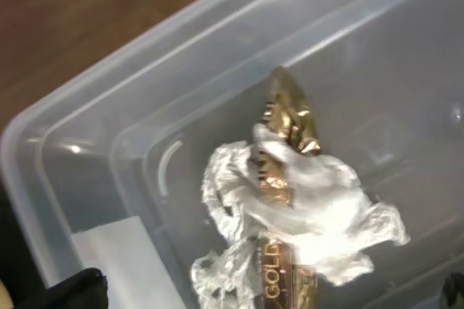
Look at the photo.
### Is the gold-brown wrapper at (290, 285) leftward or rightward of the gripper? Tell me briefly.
Right.

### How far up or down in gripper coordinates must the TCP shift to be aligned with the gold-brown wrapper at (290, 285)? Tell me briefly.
The gripper should go 82 millimeters down.

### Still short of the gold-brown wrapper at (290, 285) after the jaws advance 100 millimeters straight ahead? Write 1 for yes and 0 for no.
0

